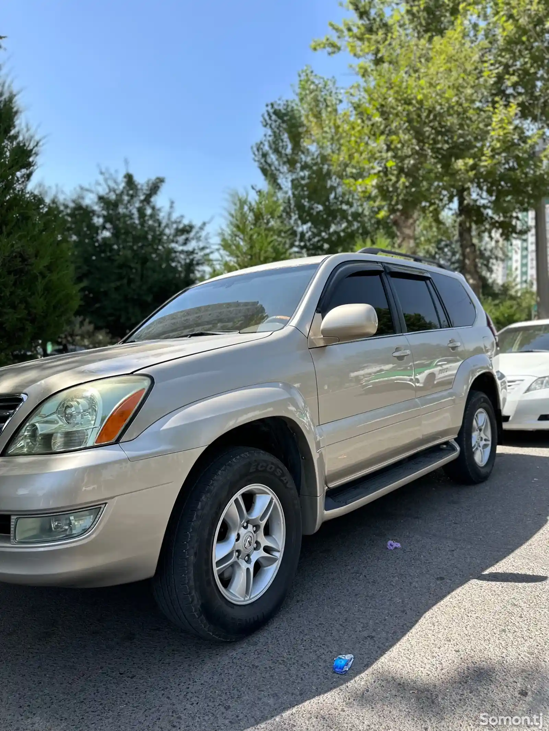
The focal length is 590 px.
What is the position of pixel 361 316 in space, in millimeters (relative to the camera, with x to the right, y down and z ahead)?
(454, -256, 3092)

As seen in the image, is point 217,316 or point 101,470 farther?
point 217,316

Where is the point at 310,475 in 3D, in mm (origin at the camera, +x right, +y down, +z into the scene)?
(182, 563, 3035)

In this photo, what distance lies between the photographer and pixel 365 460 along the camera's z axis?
138 inches

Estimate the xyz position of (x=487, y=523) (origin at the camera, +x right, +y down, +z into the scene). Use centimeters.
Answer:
(150, 111, 418)

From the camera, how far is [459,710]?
2.12 meters

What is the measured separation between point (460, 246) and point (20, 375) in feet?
68.0

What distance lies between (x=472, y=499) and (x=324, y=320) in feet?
8.08

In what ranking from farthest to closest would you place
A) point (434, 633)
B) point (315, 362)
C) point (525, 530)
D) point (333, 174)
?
point (333, 174), point (525, 530), point (315, 362), point (434, 633)

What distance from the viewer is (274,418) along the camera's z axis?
2.94 metres

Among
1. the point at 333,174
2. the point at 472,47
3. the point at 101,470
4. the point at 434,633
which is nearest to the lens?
the point at 101,470

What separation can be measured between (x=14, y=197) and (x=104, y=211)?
1209cm

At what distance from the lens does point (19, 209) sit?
829cm

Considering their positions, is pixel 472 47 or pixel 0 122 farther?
pixel 472 47

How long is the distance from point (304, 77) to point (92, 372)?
31874 mm

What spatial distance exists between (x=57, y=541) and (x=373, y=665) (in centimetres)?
136

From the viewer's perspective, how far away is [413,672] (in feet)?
7.73

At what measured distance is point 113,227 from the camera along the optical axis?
19.6 meters

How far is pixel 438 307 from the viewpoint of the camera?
4770 mm

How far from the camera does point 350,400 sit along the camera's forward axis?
3.35 metres

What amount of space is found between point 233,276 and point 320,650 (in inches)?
99.4

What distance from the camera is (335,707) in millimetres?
2152

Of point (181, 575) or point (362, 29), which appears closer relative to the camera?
point (181, 575)
